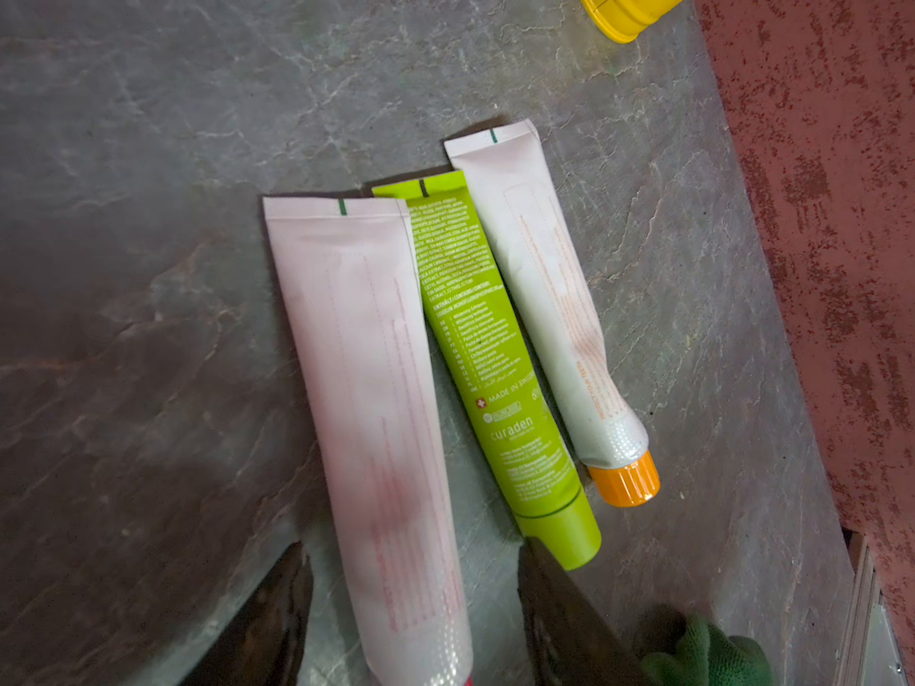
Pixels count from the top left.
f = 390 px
<question>Would the gripper have to move left or right to meet the green cloth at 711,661? Reply in plain English.</question>
<answer>Aligning the TCP with the green cloth requires a shift to the right.</answer>
<question>Would the gripper have to move left or right to meet the tube at 341,244? Reply in plain English.</question>
<answer>Aligning the TCP with the tube at 341,244 requires a shift to the left.</answer>
<question>The tube at 341,244 — how far ahead of the fingertips along the approach axis? Roughly is fine. Reply in plain English.</question>
<answer>Along the gripper's pointing direction, the tube at 341,244 lies ahead of the fingertips by 64 mm.</answer>
